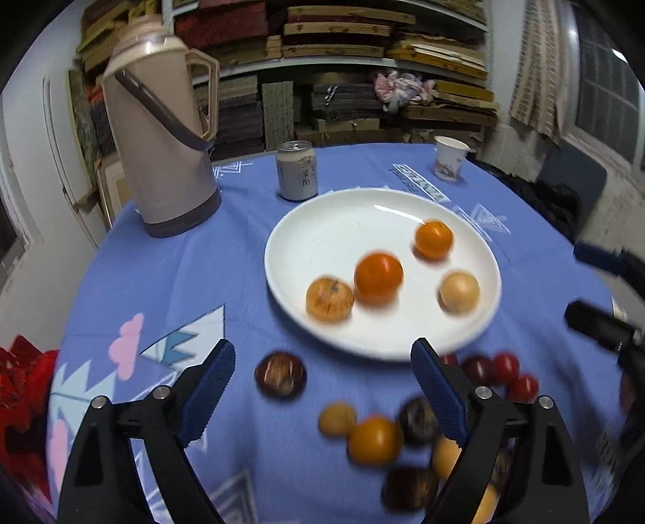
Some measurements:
> Estimate how far from the lens the point at (186,410) is.
Options: 2.5 inches | 5.5 inches | 12.0 inches | 1.1 inches
2.5 inches
> Estimate the real-world distance between the point at (367,234) and the point at (186,410).
Options: 42.7 inches | 5.8 inches | 22.0 inches | 11.3 inches
11.3 inches
> Kindly provide the distance between the point at (202,215) and the point at (238,125).
Options: 40.2 inches | 81.4 inches
40.2 inches
> what's the real distance the point at (326,162) to the point at (348,302)
Options: 7.4 inches | 5.1 inches | 15.9 inches | 10.9 inches
15.9 inches
> the depth at the point at (348,302)?
Options: 11.6 inches | 8.3 inches
8.3 inches
> what is distance of the point at (202,215) to the camera
Options: 14.5 inches | 8.3 inches | 4.7 inches
14.5 inches
> Nearer to camera: the point at (367,234), or the point at (238,125)?
Options: the point at (367,234) | the point at (238,125)
the point at (367,234)
> At what distance from the camera does the point at (326,162) appear?
Options: 20.0 inches | 10.4 inches
20.0 inches
